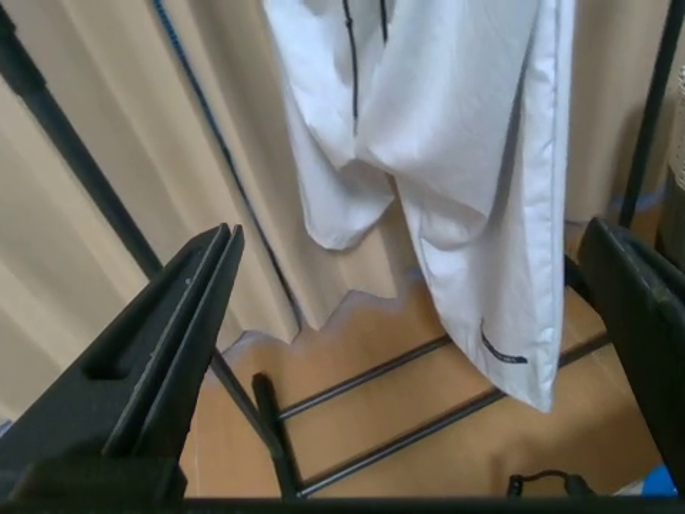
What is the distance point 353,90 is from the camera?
1.936 ft

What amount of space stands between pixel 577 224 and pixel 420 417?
627 millimetres

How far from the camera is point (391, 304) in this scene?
113.4cm

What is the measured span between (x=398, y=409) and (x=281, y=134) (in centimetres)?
59.2

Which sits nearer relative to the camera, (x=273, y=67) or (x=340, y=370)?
(x=273, y=67)

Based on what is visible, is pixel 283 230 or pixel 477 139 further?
pixel 283 230

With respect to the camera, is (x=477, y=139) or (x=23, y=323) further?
(x=23, y=323)

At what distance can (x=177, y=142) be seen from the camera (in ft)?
2.619

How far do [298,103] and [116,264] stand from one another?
483 mm

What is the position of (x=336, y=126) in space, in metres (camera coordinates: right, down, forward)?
(-0.009, -0.175, 0.618)

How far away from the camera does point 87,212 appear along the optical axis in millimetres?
802

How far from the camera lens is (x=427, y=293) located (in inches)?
44.61

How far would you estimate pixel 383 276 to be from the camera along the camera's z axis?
1.050 metres

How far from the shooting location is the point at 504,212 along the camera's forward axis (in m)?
0.519

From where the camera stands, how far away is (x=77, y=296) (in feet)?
2.910

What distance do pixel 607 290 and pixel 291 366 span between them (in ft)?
3.177

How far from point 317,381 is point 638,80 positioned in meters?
0.928

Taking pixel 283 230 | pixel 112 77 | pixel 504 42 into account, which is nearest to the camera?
pixel 504 42

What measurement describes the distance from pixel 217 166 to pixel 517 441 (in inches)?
29.81

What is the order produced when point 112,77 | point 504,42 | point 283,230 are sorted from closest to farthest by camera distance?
point 504,42 → point 112,77 → point 283,230

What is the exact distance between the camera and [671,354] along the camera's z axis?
12.7 cm

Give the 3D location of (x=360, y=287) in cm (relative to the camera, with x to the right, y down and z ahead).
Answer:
(4.2, 7.4, 110.8)

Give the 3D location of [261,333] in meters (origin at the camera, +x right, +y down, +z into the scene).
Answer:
(-0.197, 0.187, 1.137)
